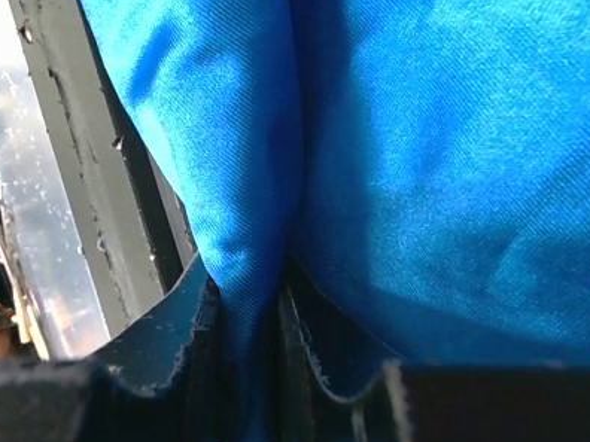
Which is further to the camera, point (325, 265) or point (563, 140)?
point (325, 265)

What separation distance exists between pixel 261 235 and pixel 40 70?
250 millimetres

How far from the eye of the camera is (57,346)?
57.2 centimetres

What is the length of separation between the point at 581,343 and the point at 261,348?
2.15 inches

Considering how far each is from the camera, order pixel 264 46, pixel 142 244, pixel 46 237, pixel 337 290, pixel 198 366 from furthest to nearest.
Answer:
1. pixel 46 237
2. pixel 142 244
3. pixel 337 290
4. pixel 264 46
5. pixel 198 366

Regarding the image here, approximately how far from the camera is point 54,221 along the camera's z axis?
1.327ft

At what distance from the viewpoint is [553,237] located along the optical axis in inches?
3.31

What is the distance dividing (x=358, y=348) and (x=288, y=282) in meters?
0.034

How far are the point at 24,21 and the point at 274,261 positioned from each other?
26.3 centimetres

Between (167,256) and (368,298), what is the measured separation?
0.146 metres

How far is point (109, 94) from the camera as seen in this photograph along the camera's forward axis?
0.236 m

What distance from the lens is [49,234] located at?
17.35 inches

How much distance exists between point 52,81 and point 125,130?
0.083 metres

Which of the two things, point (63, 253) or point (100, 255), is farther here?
point (63, 253)

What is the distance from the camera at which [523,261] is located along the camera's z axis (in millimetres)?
89

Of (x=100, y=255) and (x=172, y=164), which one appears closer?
(x=172, y=164)

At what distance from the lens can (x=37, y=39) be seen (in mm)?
290

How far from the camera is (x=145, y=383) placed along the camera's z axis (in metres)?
0.067

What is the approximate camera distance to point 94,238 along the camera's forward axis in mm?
309

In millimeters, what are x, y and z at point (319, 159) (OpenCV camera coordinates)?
(5, -12, 115)

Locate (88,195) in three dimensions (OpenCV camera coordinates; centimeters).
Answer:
(-10.8, -1.3, 29.7)

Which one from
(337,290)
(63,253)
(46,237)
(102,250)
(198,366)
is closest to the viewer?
(198,366)

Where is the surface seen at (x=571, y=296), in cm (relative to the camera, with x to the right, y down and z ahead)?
(3.9, 1.1, 8.6)
